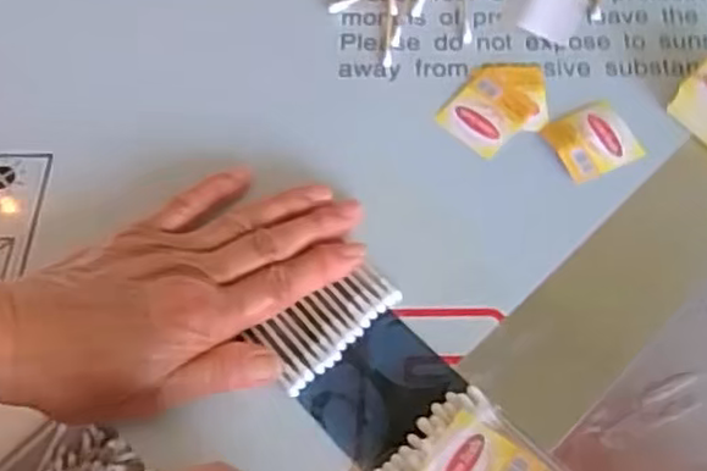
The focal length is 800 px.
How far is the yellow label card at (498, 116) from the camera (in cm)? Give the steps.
Opposite edges: (436, 114), (548, 114)
True size ~ 6.1 cm
Size in pixels = 548 - 436 = 112 px
Distance from the camera = focal length * true size / size in pixels = 800 * 6.1 / 112 = 43.6 cm
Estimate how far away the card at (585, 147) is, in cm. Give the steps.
Opposite edges: (569, 111), (612, 171)
True size ~ 3.9 cm
Size in pixels = sqrt((612 - 569)**2 + (171 - 111)**2) = 74 px
Distance from the camera = focal length * true size / size in pixels = 800 * 3.9 / 74 = 42.2 cm
